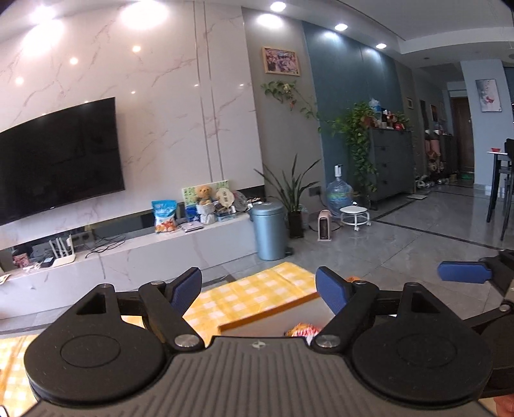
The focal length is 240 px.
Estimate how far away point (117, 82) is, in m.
1.38
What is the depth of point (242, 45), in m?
1.79
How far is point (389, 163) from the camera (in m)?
2.57
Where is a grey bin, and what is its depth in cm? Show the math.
Position in the image: (268, 216)
Opposite edges: (266, 202), (271, 260)
Size in the image = sqrt((271 - 266)^2 + (260 - 202)^2) = 58 px
Actual size ≈ 43.0 cm
Distance = focal length * actual size / size in the image = 240 * 43.0 / 58 = 177.9 cm
